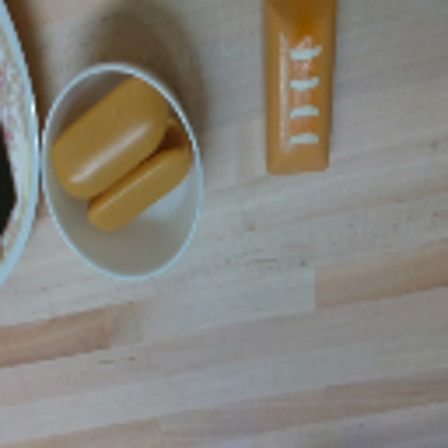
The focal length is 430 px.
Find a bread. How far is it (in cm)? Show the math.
Location: (302, 92)
Edges: (267, 87), (330, 87)
Apparent size = 330 − 267 = 63 px
True size ≈ 4.4 cm
Depth = focal length × true size / apparent size = 430 × 4.4 / 63 = 30.0 cm
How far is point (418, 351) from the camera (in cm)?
41.9
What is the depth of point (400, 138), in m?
0.344
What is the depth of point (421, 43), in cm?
31.9
